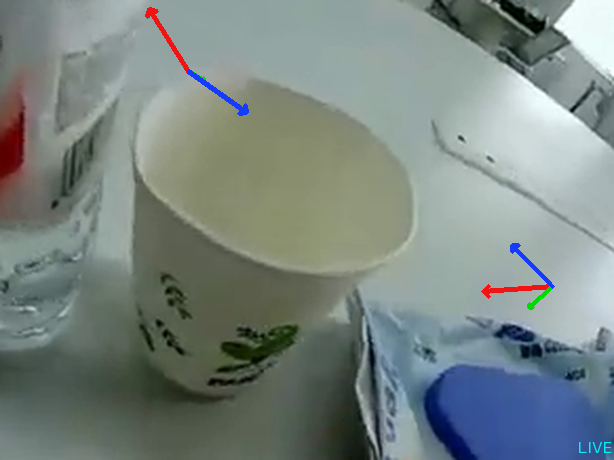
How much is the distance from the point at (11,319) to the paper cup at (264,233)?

83 mm

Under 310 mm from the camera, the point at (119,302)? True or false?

true

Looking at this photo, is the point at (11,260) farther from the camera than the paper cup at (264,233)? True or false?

false

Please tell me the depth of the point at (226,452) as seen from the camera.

127 mm

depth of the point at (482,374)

174 mm

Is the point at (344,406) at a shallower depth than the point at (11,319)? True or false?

false

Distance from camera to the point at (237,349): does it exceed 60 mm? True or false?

true

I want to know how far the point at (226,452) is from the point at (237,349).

47 mm

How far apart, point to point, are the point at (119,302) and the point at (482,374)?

149 mm

